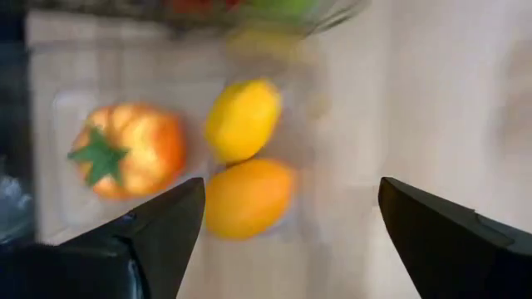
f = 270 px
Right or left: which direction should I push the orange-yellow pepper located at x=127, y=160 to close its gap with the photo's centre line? Right
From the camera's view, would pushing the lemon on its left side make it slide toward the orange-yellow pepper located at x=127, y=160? No
